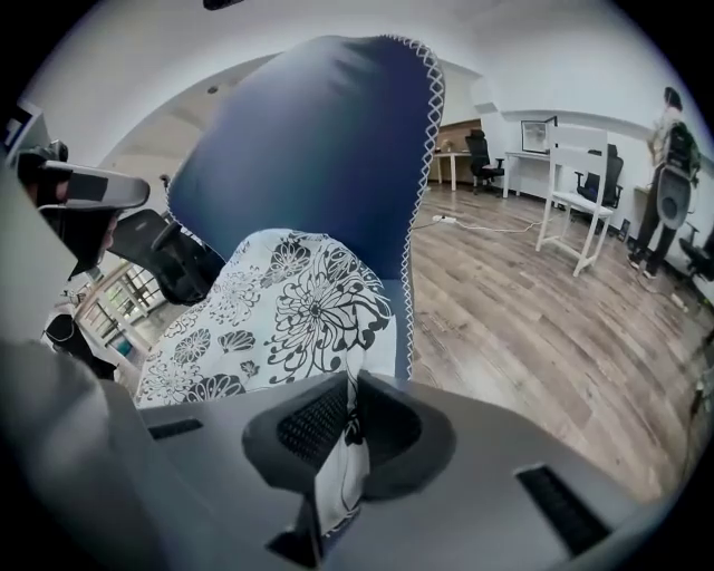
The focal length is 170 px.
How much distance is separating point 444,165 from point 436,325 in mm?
4256

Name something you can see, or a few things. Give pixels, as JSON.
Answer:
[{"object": "white table", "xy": [529, 155]}, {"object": "cushion", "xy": [279, 323]}]

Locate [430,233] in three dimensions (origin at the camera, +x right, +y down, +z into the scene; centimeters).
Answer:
(60.4, -45.5, 130.1)

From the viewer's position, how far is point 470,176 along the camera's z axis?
2.72 m

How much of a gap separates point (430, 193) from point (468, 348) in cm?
295.1

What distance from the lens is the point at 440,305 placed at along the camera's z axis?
0.71 meters

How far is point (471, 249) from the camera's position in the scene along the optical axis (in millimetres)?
1002

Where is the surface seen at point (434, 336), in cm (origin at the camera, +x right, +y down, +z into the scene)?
(29.8, 18.7, 60.6)

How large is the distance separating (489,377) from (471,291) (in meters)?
0.42

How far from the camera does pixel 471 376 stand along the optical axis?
0.45m

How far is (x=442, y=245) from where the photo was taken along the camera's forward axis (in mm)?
1110

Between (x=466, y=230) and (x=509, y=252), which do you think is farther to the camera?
(x=466, y=230)

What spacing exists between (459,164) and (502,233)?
2.98m

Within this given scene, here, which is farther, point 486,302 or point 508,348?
point 486,302

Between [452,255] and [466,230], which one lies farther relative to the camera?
[466,230]

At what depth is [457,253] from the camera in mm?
994

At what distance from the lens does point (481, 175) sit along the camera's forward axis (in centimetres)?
207.5

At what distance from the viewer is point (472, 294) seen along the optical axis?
71.0cm
